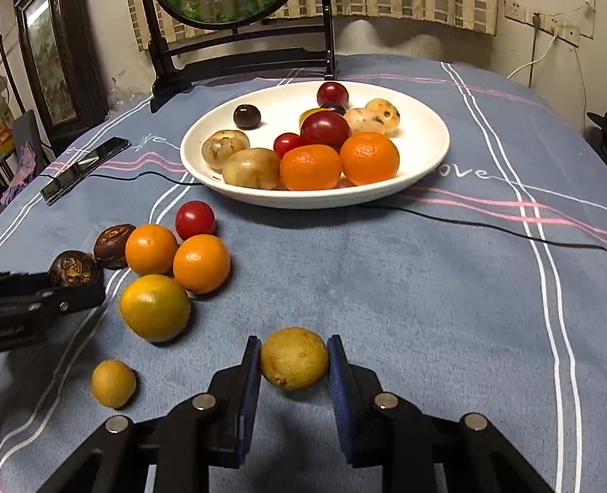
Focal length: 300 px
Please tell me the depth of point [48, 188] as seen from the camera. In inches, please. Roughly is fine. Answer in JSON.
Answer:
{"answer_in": 13}
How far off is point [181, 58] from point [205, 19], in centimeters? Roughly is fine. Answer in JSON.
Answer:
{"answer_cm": 90}
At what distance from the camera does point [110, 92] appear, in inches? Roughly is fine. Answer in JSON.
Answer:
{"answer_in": 49}
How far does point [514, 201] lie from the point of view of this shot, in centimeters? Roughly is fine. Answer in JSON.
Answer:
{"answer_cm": 20}
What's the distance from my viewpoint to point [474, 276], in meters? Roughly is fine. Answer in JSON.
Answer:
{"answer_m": 0.16}
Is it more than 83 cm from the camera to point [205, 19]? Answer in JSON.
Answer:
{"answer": false}
